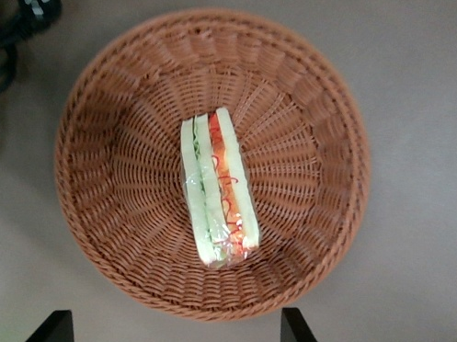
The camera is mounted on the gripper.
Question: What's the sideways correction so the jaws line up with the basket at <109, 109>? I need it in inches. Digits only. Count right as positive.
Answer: -4

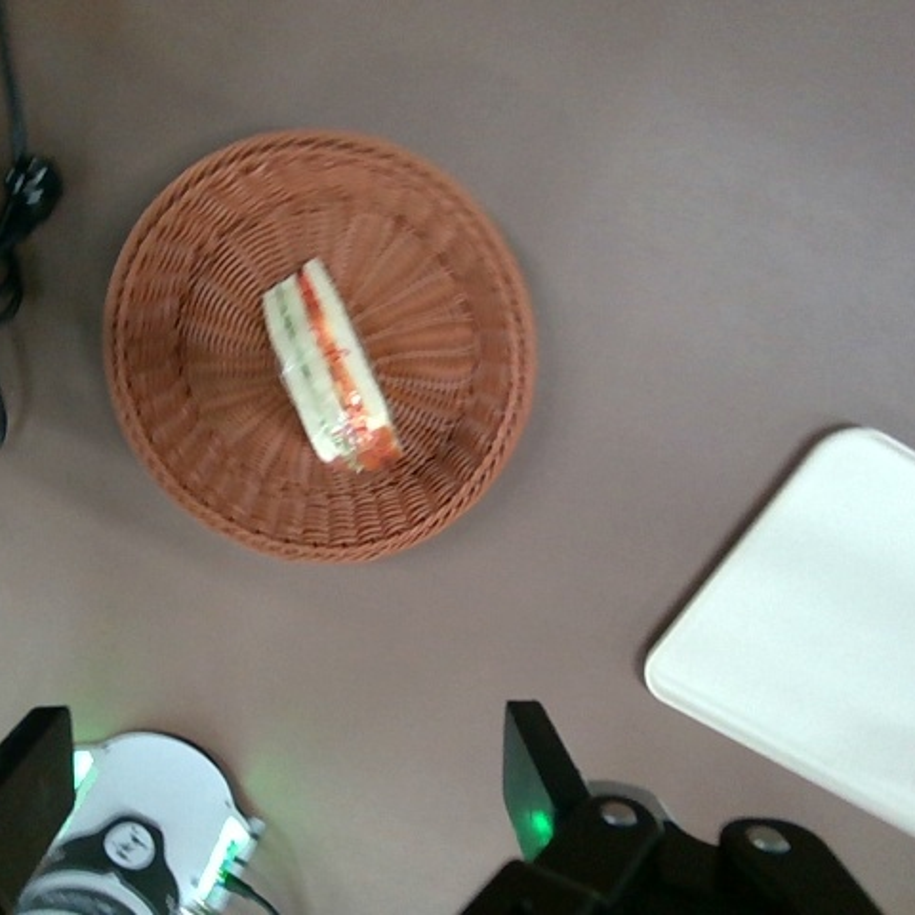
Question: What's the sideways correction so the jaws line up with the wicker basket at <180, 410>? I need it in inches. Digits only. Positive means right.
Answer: -5

